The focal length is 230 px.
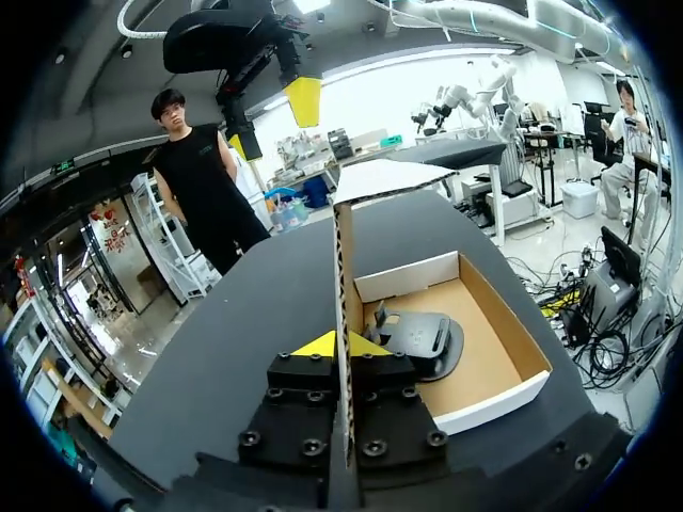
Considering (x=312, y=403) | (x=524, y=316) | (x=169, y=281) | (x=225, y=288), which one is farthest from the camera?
(x=169, y=281)

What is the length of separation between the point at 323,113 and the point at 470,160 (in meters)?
4.013

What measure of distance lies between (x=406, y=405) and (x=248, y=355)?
0.936 ft

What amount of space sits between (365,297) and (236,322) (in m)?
0.252

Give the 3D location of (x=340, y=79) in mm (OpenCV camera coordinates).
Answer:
(-51, -3516, 3650)

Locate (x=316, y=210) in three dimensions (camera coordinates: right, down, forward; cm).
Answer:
(-55.6, -82.5, 457.1)

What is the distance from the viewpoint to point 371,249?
429 mm

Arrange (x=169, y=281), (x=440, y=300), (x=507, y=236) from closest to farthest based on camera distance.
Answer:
(x=440, y=300), (x=507, y=236), (x=169, y=281)

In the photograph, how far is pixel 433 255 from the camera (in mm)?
332

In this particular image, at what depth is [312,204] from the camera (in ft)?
15.286

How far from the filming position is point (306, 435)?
4.8 centimetres

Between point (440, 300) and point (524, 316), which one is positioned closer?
point (524, 316)

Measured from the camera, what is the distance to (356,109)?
13.140 feet

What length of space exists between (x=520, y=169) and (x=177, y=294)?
4346 millimetres

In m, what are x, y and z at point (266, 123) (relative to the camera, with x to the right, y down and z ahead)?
(-1.764, -2.920, 4.350)

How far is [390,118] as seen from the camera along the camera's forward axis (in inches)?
158.07

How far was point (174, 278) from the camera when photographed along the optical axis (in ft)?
8.314

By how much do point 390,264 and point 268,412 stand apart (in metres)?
0.319

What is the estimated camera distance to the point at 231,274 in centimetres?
61.9

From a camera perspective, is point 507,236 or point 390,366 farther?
point 507,236

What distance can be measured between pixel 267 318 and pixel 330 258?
0.178 meters

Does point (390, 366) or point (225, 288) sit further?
point (225, 288)

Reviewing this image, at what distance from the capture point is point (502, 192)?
140.3cm
